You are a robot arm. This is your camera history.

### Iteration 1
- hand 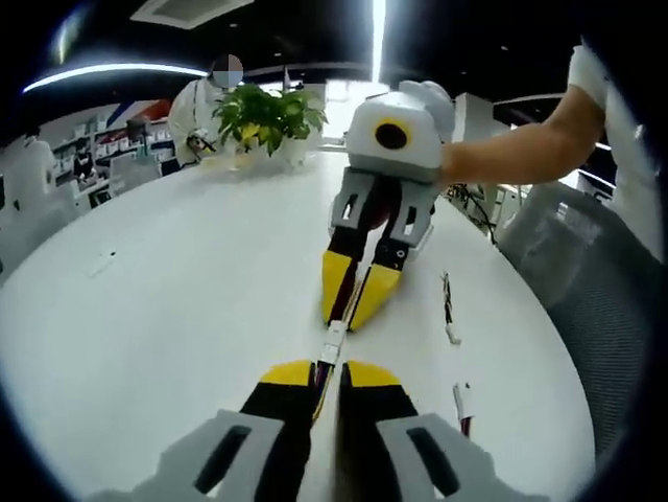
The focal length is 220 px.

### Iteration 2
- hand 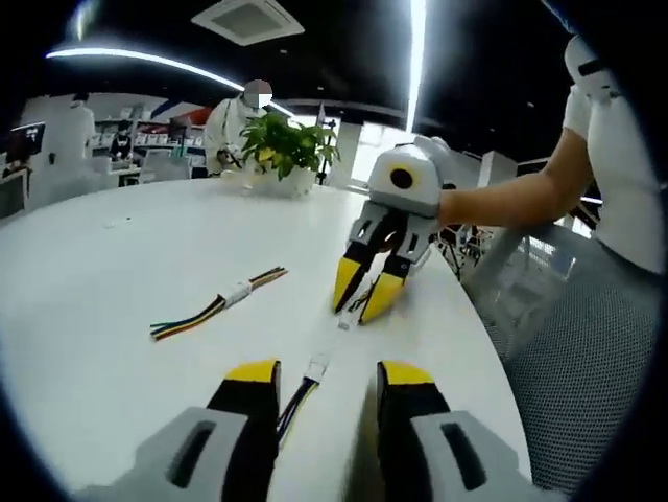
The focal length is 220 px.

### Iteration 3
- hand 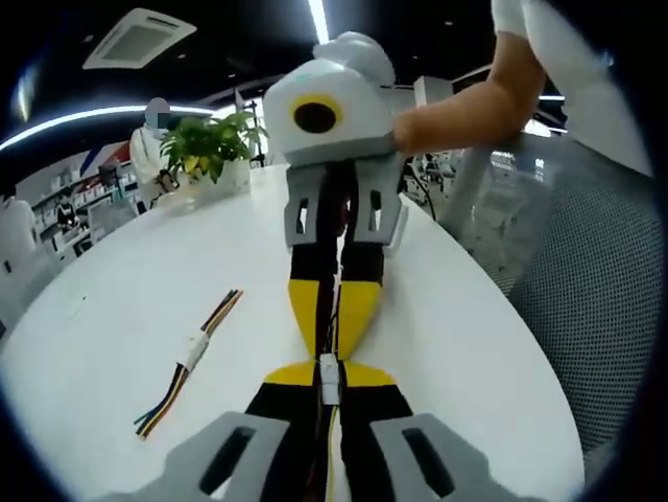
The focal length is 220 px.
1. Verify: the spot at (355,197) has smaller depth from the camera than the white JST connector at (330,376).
no
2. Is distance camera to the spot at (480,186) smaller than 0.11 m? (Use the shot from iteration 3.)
no
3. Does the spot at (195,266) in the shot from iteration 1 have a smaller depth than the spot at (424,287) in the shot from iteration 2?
yes
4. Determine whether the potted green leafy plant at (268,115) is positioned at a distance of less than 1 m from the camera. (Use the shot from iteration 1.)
yes
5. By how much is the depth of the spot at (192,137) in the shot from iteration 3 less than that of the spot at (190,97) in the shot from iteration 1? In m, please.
0.401 m
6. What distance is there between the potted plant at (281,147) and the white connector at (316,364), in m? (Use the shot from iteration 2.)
0.715 m
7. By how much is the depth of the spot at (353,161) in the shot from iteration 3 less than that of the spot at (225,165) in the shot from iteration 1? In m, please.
0.477 m
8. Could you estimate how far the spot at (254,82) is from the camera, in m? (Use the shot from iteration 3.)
3.457 m
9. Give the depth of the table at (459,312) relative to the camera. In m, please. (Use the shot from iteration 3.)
0.148 m
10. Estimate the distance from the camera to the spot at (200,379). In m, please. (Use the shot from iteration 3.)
0.111 m
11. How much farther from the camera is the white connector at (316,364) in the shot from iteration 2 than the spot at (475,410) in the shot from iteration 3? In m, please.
0.053 m
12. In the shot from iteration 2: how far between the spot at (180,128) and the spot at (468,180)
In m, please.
6.276 m
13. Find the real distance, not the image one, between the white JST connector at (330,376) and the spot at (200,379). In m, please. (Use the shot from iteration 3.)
0.088 m
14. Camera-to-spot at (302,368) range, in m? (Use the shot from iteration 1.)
0.097 m
